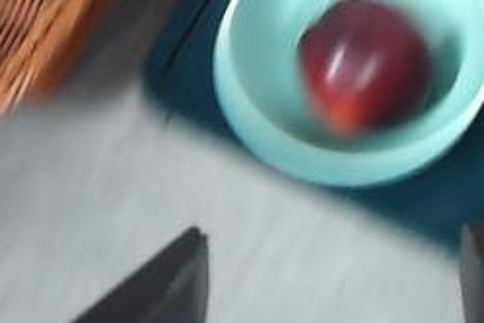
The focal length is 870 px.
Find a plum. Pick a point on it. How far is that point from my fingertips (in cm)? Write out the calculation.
Where the fingertips would meet: at (337, 254), depth ≈ 12.3 cm
Plum: at (364, 65), depth ≈ 36.1 cm
Ahead = object depth − fingertip depth = 36.1 − 12.3 = 23.8 cm
Right of the fingertips ≈ 1.3 cm
Down from the fingertips ≈ -2.1 cm
Distance = √(ahead² + right² + down²) = √(23.8² + 1.3² + (-2.1)²) = 23.9 cm
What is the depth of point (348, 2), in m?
0.38
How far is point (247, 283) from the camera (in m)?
0.39
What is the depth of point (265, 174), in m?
0.41
